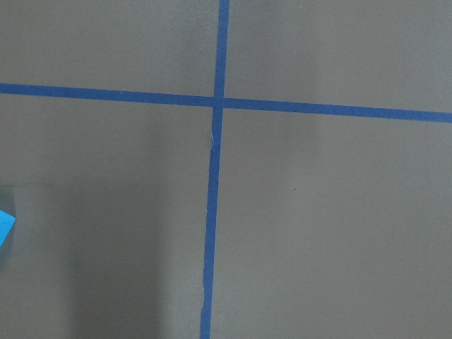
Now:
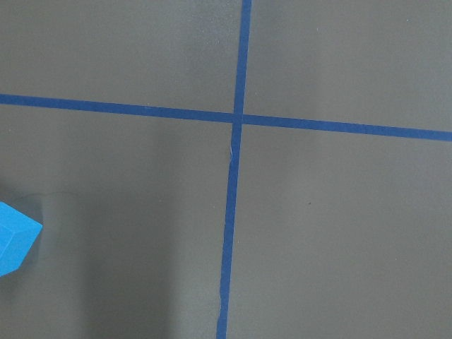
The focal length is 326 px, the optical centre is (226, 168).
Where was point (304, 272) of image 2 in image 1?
[289, 260]
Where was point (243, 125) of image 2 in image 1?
[224, 109]
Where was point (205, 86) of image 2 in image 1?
[184, 69]
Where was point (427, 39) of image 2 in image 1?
[415, 16]
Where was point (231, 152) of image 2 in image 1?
[212, 138]
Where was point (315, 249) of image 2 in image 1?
[300, 237]
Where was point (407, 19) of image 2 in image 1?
out of view
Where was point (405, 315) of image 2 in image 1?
[393, 301]
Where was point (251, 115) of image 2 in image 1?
[232, 98]
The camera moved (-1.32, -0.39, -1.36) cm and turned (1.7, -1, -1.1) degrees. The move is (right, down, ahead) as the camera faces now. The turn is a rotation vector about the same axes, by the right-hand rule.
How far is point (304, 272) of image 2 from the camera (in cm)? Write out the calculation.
In image 1: (289, 260)
Lens distortion: small
Without the rotation = (289, 260) rotated by (-1.7, 1, 1.1) degrees = (294, 272)
Disparity in x = 294 - 304 = -10 px
Pixels from centre = 294 - 226 = 68 px
Depth = (focal length * move right - pixels from centre * move ahead) / disparity = (326 * (-1.32) - 68 * (-1.36)) / (-10) = (-430.32 - (-92.48)) / (-10) = -337.84 / (-10) = 33.8 cm
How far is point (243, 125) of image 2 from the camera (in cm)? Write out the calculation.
In image 1: (224, 109)
Lens distortion: small
Without the rotation = (224, 109) rotated by (-1.7, 1, 1.1) degrees = (231, 119)
Disparity in x = 231 - 243 = -12 px
Pixels from centre = 231 - 226 = 5 px
Depth = (focal length * move right - pixels from centre * move ahead) / disparity = (326 * (-1.32) - 5 * (-1.36)) / (-12) = (-430.32 - (-6.8)) / (-12) = -423.52 / (-12) = 35.3 cm
